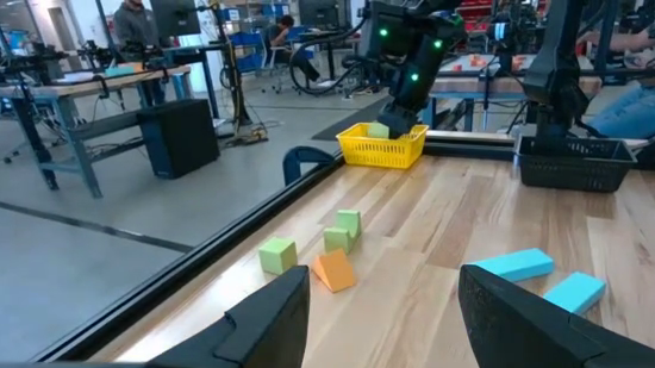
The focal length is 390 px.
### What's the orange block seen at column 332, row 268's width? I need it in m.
roughly 0.03 m

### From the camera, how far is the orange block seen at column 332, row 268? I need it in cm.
It's 40 cm away.

